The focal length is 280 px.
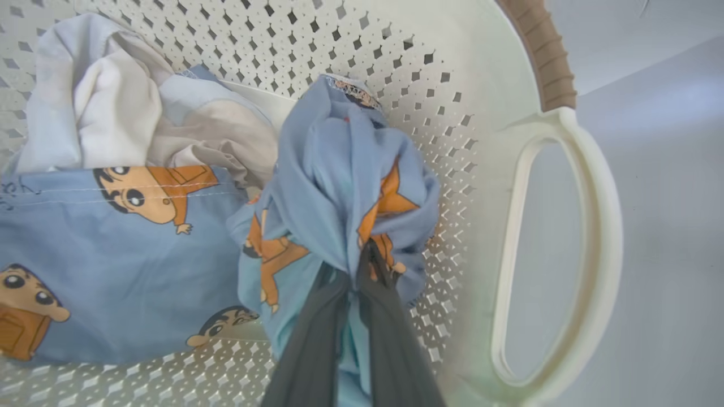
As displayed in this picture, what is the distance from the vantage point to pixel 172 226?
13.8 centimetres

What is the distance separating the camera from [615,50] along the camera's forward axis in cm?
20.0

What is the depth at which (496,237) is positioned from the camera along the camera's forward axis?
0.113 meters

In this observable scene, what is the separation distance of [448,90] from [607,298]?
0.103m

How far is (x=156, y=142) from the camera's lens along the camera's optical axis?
0.151m

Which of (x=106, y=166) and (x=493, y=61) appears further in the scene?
(x=106, y=166)

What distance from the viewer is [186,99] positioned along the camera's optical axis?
17.2cm

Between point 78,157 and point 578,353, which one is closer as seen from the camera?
point 578,353

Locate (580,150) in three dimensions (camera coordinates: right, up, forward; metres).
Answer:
(0.071, 0.016, 0.089)

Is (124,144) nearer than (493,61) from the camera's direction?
No

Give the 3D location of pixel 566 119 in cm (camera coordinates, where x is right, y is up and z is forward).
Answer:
(7.1, 2.8, 9.6)

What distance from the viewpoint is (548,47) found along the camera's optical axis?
96 millimetres

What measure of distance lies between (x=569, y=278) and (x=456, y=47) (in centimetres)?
25.7

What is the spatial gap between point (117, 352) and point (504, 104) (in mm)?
217

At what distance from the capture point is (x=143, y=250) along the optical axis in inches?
5.30

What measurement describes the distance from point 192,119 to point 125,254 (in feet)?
0.281

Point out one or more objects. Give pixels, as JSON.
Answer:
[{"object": "clothes", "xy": [339, 169]}]

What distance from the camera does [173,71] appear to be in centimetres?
17.4
